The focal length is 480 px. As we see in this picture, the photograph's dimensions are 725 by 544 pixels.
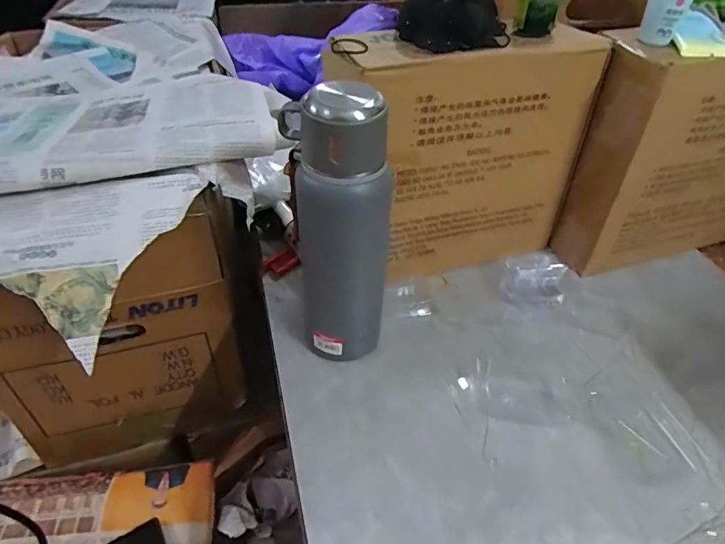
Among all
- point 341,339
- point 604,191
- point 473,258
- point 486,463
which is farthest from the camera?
point 473,258

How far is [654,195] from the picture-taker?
575mm

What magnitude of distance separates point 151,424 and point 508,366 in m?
0.573

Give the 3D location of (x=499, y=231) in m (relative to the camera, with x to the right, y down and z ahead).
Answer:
(0.178, -0.053, 0.621)

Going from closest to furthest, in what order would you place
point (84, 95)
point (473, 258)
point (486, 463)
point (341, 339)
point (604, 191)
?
point (486, 463) < point (341, 339) < point (604, 191) < point (473, 258) < point (84, 95)

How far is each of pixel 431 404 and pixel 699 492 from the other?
0.241 meters

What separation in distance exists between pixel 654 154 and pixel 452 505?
1.409 ft

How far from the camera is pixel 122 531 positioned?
64.7cm

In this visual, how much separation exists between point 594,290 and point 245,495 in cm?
57.1

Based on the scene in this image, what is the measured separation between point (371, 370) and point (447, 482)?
13.6 cm

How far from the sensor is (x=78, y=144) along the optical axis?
1.751ft

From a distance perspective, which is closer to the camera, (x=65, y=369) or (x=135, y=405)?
(x=65, y=369)

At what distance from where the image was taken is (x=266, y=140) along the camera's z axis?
55.5 cm

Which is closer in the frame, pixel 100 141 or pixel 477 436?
pixel 477 436

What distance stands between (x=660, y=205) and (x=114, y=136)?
25.92 inches

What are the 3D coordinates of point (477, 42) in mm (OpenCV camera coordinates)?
(116, -229, 474)

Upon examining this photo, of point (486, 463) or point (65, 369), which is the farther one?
point (65, 369)

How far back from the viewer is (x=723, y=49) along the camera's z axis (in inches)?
18.50

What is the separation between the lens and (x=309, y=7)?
152.2cm

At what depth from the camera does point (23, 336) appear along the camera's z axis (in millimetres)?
586

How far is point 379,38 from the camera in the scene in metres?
0.502

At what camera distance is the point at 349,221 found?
16.08 inches

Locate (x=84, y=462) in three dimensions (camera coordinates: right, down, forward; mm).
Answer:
(-443, 303, 784)
